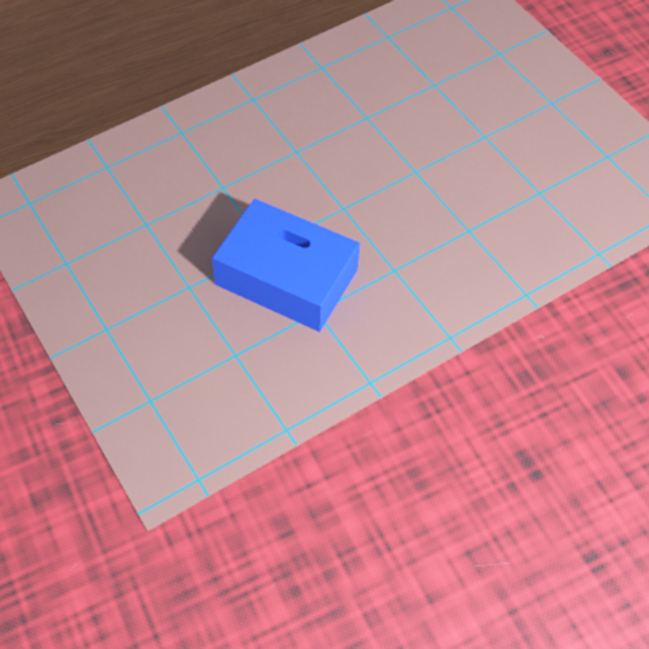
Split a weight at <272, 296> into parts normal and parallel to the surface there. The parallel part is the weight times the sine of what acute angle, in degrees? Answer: roughly 90 degrees
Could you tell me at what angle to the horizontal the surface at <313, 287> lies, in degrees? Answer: roughly 0 degrees
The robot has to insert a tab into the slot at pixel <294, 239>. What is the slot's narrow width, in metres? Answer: roughly 0.007 meters
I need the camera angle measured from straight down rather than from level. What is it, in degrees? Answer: roughly 31 degrees
